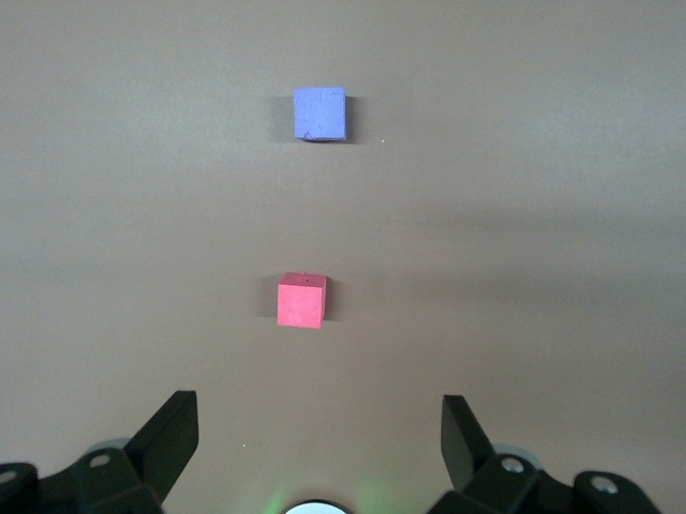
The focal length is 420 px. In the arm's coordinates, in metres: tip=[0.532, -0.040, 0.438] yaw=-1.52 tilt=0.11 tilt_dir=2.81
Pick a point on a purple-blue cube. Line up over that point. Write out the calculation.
Purple-blue cube: pixel (319, 114)
Where the gripper would land: (351, 246)
Gap right in the picture ≈ -0.035 m
Gap up in the picture ≈ 0.175 m
Picture right, in the arm's axes = (cos(yaw), sin(yaw)) = (cos(-1.52), sin(-1.52)) = (0.051, -0.999)
Picture up, in the arm's axes = (-sin(yaw), cos(yaw)) = (0.999, 0.051)
Move = gap right × picture right + gap up × picture up = -0.035 × (0.051, -0.999) + 0.175 × (0.999, 0.051) = (0.173, 0.044) m
New position = tip + move = (0.532, -0.040) + (0.173, 0.044) = (0.705, 0.004) m
Length of the move = √(0.173² + 0.044²) = 0.179 m
Already lined up (within 0.02 m)? 0.179 ≥ 0.02, so no
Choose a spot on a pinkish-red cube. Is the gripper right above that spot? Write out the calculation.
Pinkish-red cube: pixel (301, 301)
Where the gripper would land: (351, 246)
Gap right in the picture ≈ -0.067 m
Gap up in the picture ≈ -0.066 m
Picture right, in the arm's axes = (cos(yaw), sin(yaw)) = (cos(-1.52), sin(-1.52)) = (0.051, -0.999)
Picture up, in the arm's axes = (-sin(yaw), cos(yaw)) = (0.999, 0.051)
Move = gap right × picture right + gap up × picture up = -0.067 × (0.051, -0.999) + (-0.066) × (0.999, 0.051) = (-0.069, 0.064) m
New position = tip + move = (0.532, -0.040) + (-0.069, 0.064) = (0.463, 0.024) m
Length of the move = √((-0.069)² + 0.064²) = 0.094 m
Lined up (within 0.02 m)? 0.094 ≥ 0.02, so no
